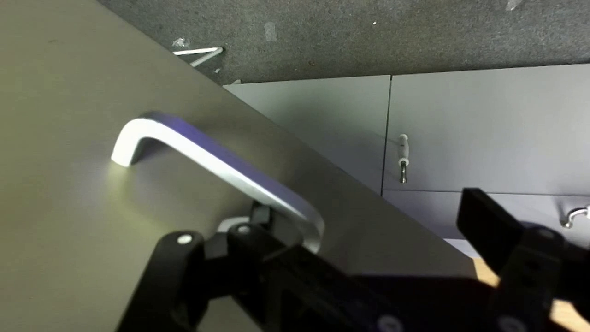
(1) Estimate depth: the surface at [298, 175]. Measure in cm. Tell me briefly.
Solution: Approximately 18.1 cm.
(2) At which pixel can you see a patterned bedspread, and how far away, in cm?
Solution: I don't see the patterned bedspread anywhere in the frame.
